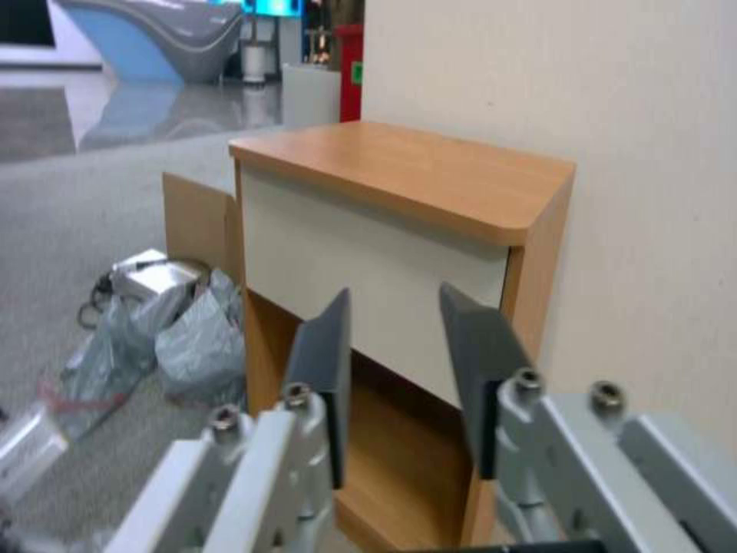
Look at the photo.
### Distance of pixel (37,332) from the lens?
93.2 centimeters

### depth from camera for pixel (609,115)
57.8 centimeters

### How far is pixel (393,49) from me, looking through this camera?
73.6 centimeters

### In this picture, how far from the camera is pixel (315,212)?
48.4 centimeters

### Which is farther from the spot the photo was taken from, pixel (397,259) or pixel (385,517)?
pixel (385,517)

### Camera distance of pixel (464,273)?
39.0 centimeters

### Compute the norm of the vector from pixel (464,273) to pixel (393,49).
48.4 centimeters

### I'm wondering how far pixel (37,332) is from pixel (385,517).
95.0 centimeters

